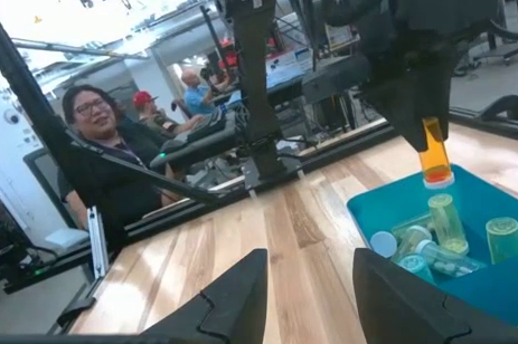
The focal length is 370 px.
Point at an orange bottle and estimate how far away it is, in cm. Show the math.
Position in the image: (433, 158)
Edges: (423, 121), (441, 187)
Apparent size = √((441 − 423)² + (187 − 121)²) = 68 px
Actual size ≈ 6.3 cm
Distance = focal length × actual size ÷ apparent size = 370 × 6.3 ÷ 68 = 34.3 cm
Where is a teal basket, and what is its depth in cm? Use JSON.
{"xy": [515, 288], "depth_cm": 25.3}
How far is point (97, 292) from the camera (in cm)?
61.7
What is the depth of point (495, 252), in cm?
28.2
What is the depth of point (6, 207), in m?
3.55
